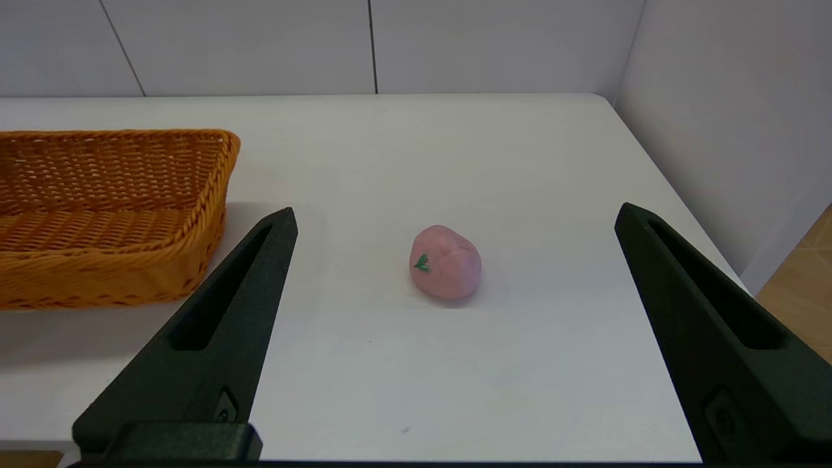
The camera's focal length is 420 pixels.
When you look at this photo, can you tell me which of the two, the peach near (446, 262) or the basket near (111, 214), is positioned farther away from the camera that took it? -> the basket
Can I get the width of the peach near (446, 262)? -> approximately 5.9 centimetres
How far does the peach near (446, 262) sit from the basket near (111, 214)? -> approximately 34.7 centimetres
